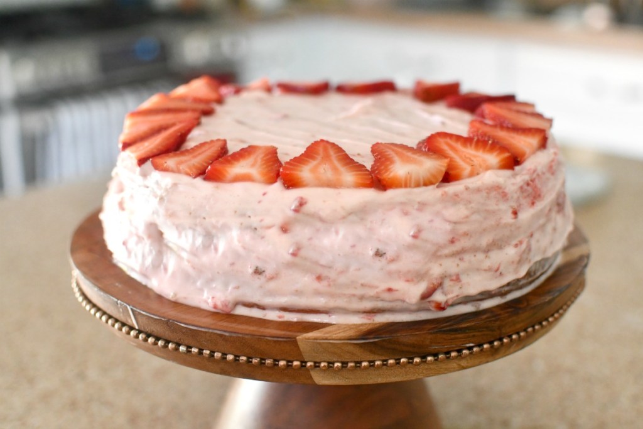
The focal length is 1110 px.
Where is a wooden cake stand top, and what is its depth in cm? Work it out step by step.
Pixel: (318, 340)
Edges: (78, 298), (545, 332)
Apparent size = √((545 − 78)² + (332 − 298)²) = 468 px
Physical size ≈ 22.5 cm
Depth = focal length × physical size / apparent size = 1110 × 22.5 / 468 = 53.4 cm
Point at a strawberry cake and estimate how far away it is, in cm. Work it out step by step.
Pixel: (335, 198)
Edges: (107, 195), (569, 205)
Apparent size = √((569 − 107)² + (205 − 195)²) = 462 px
Physical size ≈ 23.4 cm
Depth = focal length × physical size / apparent size = 1110 × 23.4 / 462 = 56.2 cm
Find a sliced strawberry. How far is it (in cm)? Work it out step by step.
Pixel: (325, 168)
Edges: (282, 166), (370, 172)
Apparent size = √((370 − 282)² + (172 − 166)²) = 88 px
Physical size ≈ 4.4 cm
Depth = focal length × physical size / apparent size = 1110 × 4.4 / 88 = 55.5 cm
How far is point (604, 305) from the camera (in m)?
0.799
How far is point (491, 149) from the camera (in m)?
0.578
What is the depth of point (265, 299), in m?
0.550
